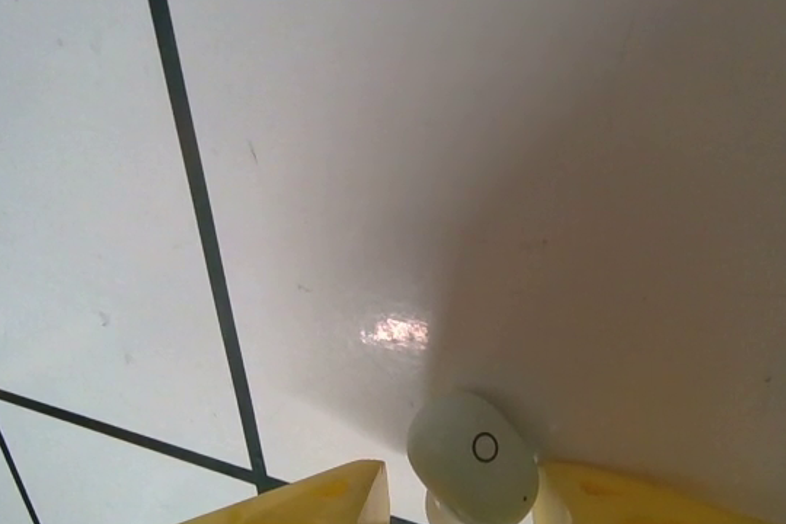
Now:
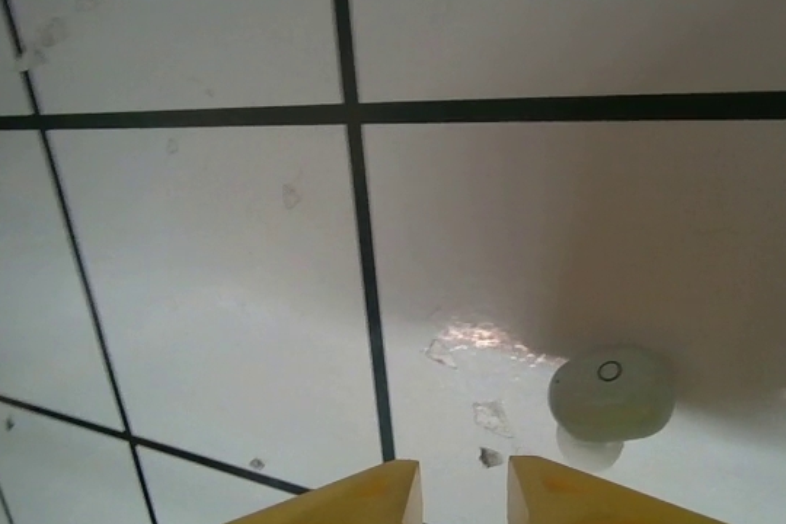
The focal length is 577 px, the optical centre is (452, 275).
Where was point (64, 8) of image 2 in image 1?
out of view
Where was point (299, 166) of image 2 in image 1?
out of view
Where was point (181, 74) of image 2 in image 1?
out of view
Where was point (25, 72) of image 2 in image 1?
out of view
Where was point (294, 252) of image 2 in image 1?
out of view
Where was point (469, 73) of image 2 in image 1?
[28, 385]
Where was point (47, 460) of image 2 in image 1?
out of view
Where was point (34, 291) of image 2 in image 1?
out of view
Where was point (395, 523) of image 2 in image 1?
on the gripper
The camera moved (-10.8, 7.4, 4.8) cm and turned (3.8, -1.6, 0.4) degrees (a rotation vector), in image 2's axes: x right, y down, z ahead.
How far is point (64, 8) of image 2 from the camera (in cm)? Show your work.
Match in image 1: out of view, so can't triangulate
Depth by eye ≈ 13.5 cm
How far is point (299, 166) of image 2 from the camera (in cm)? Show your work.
Match in image 1: out of view, so can't triangulate
Depth by eye ≈ 12.2 cm
